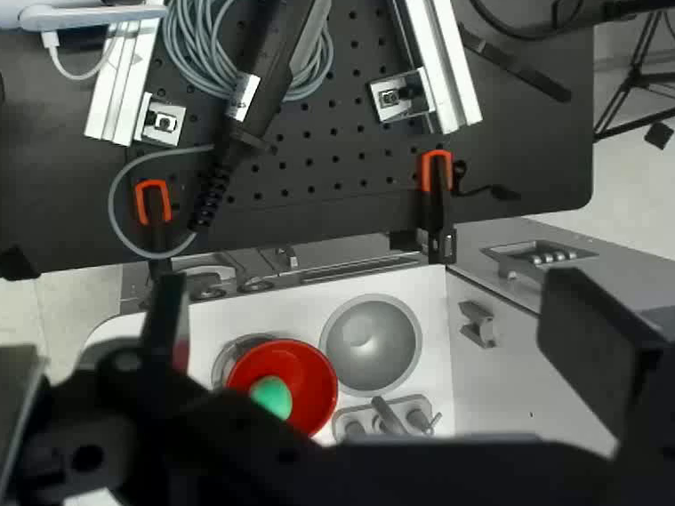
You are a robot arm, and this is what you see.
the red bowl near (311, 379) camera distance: 96.8 cm
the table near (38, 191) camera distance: 55.0 cm
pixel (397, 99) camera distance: 62.4 cm
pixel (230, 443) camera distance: 8.6 cm
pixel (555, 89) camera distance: 68.3 cm
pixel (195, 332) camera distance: 95.5 cm
